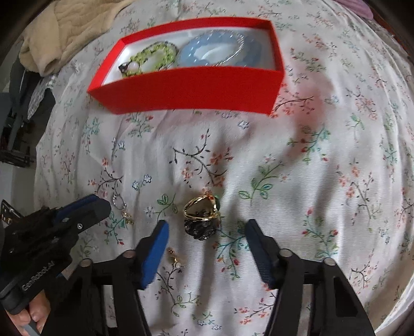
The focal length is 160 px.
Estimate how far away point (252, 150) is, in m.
0.126
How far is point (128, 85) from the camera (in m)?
0.105
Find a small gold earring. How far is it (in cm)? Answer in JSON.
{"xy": [175, 258], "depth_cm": 13.0}
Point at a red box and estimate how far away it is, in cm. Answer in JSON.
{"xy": [191, 90], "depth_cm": 11.4}
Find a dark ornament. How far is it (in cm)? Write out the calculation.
Pixel: (200, 229)
Edges: (200, 195), (204, 240)
Apparent size = sqrt((204 - 200)^2 + (240 - 195)^2) = 45 px
Actual size ≈ 3.6 cm
Depth = focal length * actual size / apparent size = 160 * 3.6 / 45 = 12.8 cm
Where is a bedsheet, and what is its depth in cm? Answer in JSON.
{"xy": [323, 168], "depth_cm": 11.0}
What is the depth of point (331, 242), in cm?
10.1
